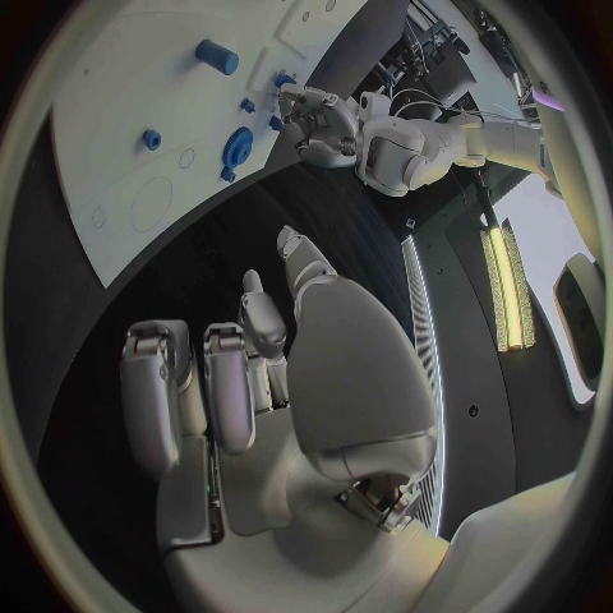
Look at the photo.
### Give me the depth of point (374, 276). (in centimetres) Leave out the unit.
141.8

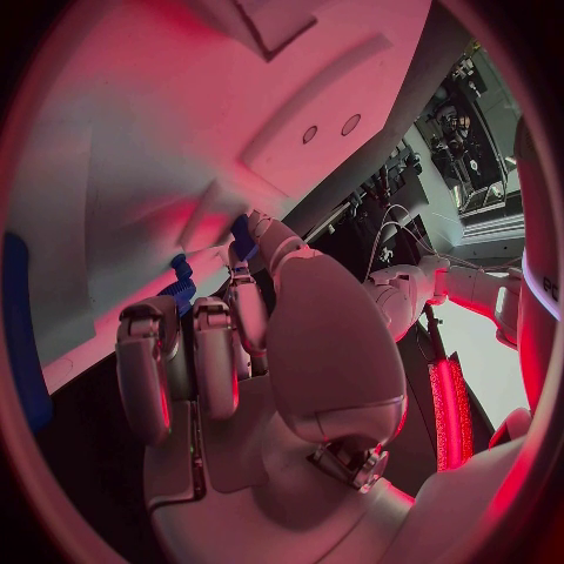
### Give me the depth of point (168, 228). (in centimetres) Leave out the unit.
8.1

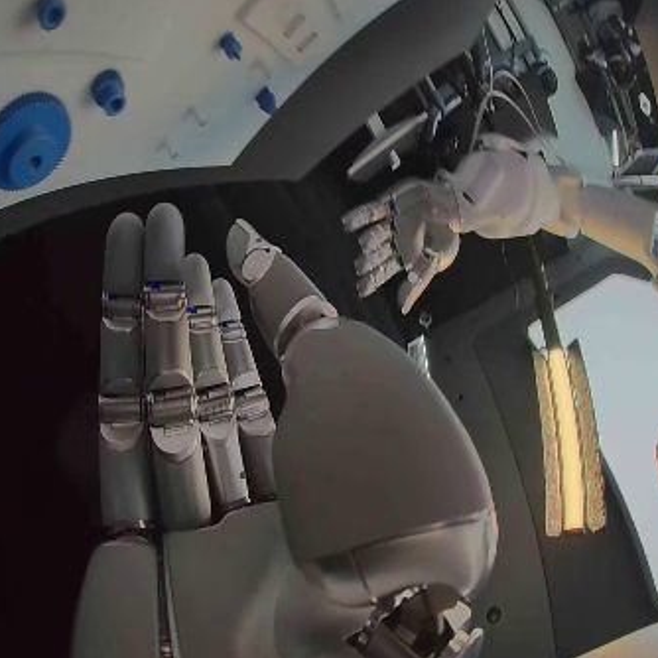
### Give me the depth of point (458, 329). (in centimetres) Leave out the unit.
277.5

